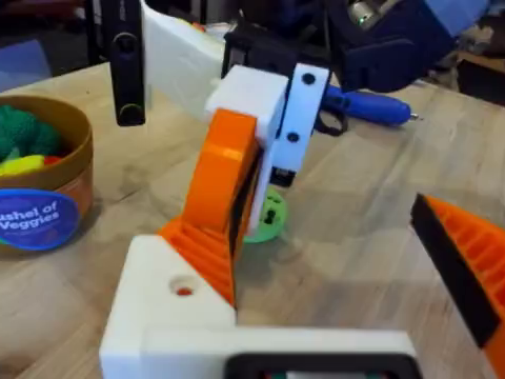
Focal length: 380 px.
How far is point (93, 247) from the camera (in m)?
0.367
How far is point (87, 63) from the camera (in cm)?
278.4
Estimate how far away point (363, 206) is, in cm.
47.6
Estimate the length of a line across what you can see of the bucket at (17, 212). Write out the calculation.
Real size ≈ 15.0 cm
Edges: (0, 97), (0, 254)
Size in pixels = 254 - 97 = 157 px
